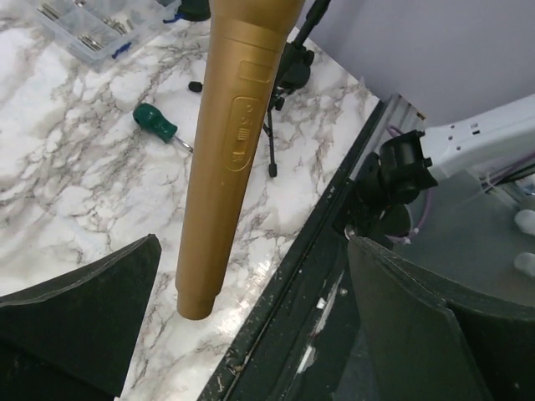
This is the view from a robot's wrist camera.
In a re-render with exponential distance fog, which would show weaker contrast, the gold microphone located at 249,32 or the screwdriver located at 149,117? the screwdriver
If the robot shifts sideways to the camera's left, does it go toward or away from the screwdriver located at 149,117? toward
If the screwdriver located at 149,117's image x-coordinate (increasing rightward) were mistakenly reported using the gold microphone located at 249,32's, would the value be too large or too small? too large
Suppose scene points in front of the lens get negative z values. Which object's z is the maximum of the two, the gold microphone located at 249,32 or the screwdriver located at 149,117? the gold microphone
